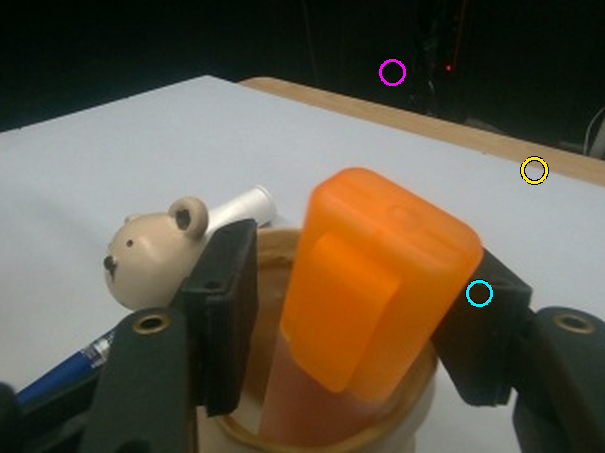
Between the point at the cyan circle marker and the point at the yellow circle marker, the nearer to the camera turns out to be the point at the cyan circle marker.
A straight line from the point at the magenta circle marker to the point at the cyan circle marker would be 151cm long.
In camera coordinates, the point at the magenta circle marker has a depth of 145cm.
